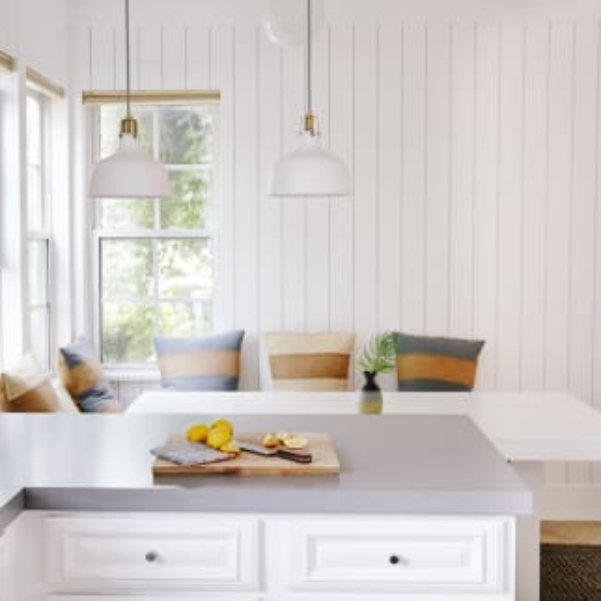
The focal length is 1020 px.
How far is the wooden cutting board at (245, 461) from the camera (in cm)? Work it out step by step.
Opposite edges: (153, 458), (338, 457)
Actual span across the view ≈ 39.4 cm
Span in the image = √((338 - 153)² + (458 - 457)²) = 185 px
Depth = focal length × actual span / span in the image = 1020 × 39.4 / 185 = 217.2 cm
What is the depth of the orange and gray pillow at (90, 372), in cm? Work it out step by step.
Opposite edges: (67, 344), (100, 412)
Actual span across the view ≈ 32.4 cm
Span in the image = √((100 - 67)² + (412 - 344)²) = 76 px
Depth = focal length × actual span / span in the image = 1020 × 32.4 / 76 = 434.8 cm
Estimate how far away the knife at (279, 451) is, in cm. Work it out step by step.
Opposite edges: (237, 445), (312, 460)
Actual span across the view ≈ 17.0 cm
Span in the image = √((312 - 237)² + (460 - 445)²) = 76 px
Depth = focal length × actual span / span in the image = 1020 × 17.0 / 76 = 228.2 cm
